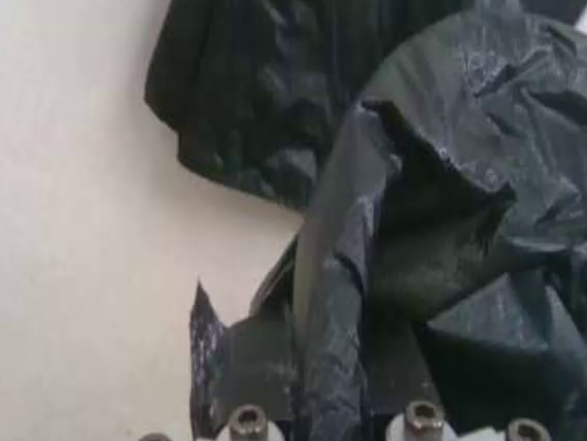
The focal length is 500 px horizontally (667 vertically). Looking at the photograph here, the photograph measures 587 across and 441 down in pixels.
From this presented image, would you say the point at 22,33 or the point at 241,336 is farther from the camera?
the point at 22,33

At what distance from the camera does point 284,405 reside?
10.2 centimetres

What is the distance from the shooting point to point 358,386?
0.333 ft

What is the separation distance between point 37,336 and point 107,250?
9.4cm

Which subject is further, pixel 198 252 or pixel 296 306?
pixel 198 252

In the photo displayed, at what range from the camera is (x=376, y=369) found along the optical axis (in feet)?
0.363

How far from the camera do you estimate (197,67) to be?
366mm

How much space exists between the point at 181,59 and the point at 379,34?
0.153 metres

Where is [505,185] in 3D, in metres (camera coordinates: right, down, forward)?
(0.055, -0.006, 0.133)

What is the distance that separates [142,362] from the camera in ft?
1.586

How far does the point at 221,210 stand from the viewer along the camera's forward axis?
448mm

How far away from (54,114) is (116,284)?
12.4cm

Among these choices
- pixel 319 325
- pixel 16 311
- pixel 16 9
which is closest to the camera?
pixel 319 325

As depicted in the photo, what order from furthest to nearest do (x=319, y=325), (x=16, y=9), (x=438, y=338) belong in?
(x=16, y=9) > (x=438, y=338) > (x=319, y=325)

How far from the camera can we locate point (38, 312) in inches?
17.28

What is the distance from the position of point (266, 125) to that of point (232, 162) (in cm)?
3.5

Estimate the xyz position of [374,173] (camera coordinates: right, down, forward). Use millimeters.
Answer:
(20, -8, 123)

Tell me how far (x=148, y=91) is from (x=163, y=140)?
0.043 meters

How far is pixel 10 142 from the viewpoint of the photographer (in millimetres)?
388

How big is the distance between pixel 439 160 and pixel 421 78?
19 mm

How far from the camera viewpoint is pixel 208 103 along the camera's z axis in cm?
37.5

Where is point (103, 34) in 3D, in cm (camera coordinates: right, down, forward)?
(-14.3, -10.5, 37.9)

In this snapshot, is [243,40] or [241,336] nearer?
[241,336]
